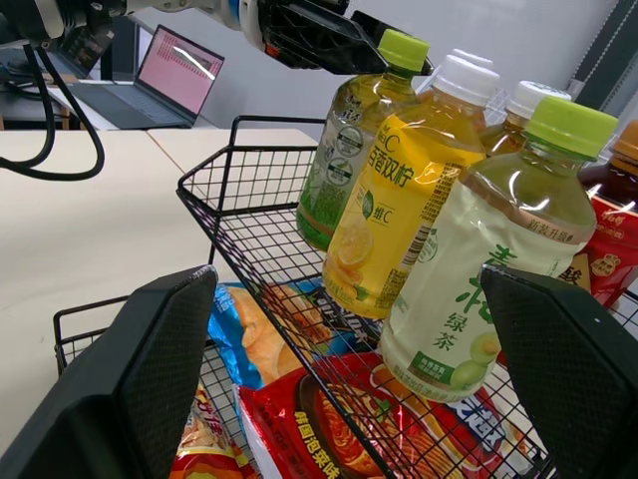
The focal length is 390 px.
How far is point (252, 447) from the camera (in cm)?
25.2
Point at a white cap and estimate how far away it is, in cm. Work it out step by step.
Position in the image: (464, 80)
Endpoints: (440, 70), (494, 92)
Size in the image = sqrt((494 - 440)^2 + (92 - 70)^2) = 58 px
Physical size: about 2.9 cm
Distance = focal length * physical size / size in the image = 390 * 2.9 / 58 = 19.5 cm
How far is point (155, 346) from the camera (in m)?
0.065
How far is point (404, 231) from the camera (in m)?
0.216
